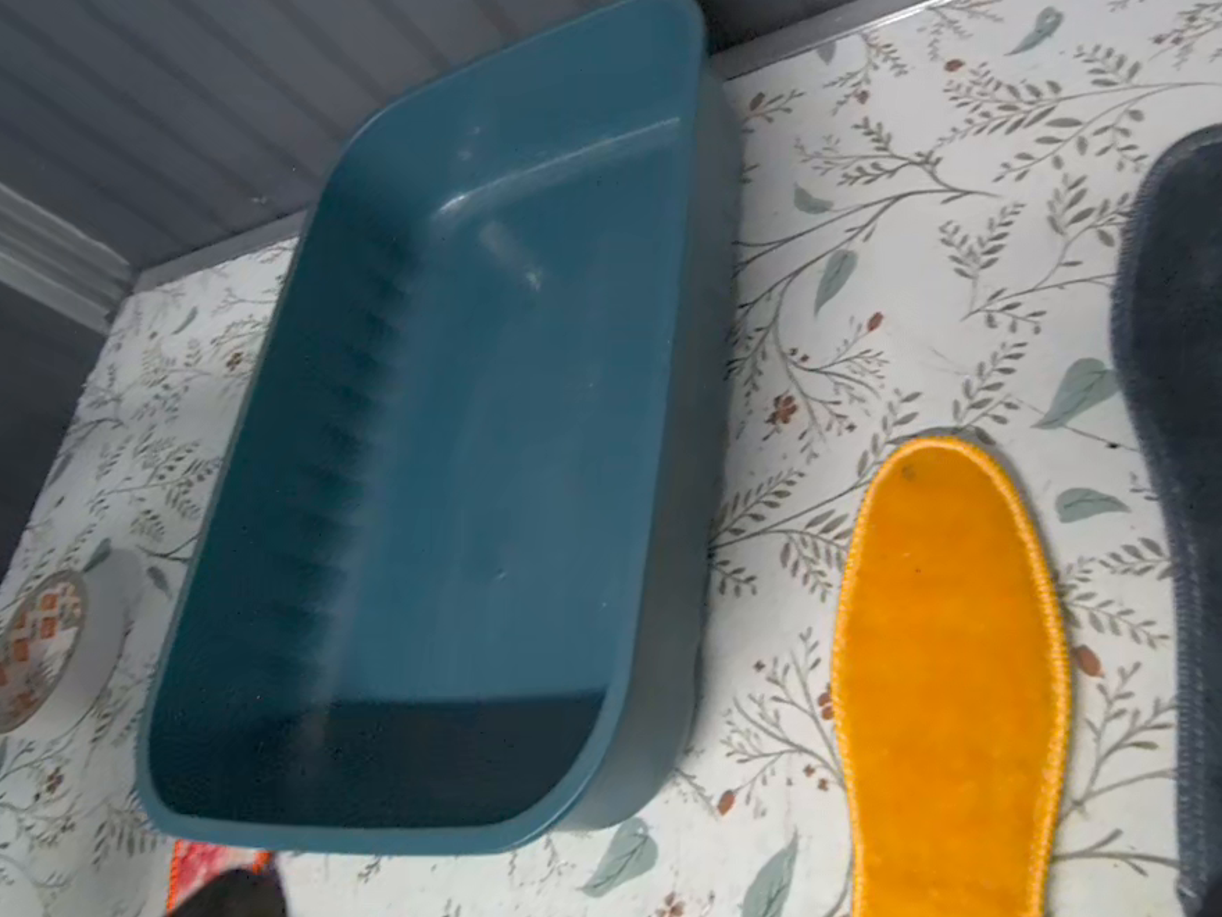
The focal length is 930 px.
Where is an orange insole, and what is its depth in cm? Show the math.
Location: (947, 642)
Endpoints: (855, 839), (1051, 843)
Span in pixels = sqrt((1051 - 855)^2 + (843 - 839)^2) = 196 px
True span: about 6.0 cm
Depth = focal length * true span / span in pixels = 930 * 6.0 / 196 = 28.5 cm
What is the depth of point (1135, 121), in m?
0.366
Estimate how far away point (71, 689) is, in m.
0.525
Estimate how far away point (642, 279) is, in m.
0.456
